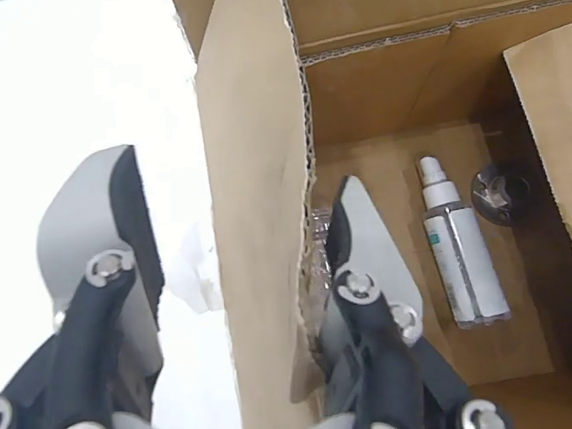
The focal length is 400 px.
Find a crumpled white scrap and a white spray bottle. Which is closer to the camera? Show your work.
Crumpled white scrap: at (196, 272), depth ≈ 36.4 cm
White spray bottle: at (462, 251), depth ≈ 30.5 cm
Depths: 30.5 < 36.4
Closer: white spray bottle
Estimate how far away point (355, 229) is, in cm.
10.9
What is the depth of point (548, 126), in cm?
23.9
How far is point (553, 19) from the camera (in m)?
0.227
